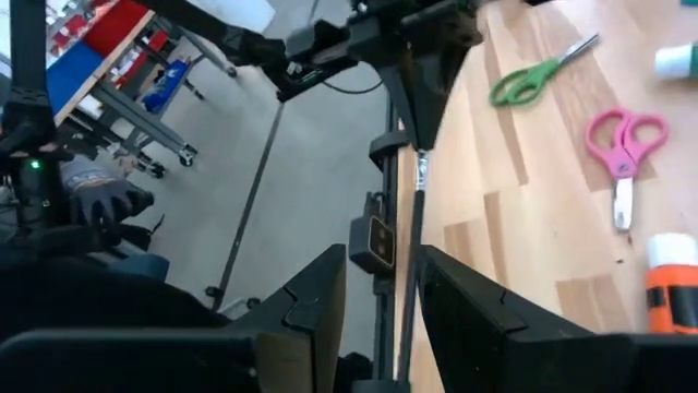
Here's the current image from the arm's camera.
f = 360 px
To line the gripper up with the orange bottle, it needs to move 195 mm to the right.
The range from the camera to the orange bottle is 224 mm.
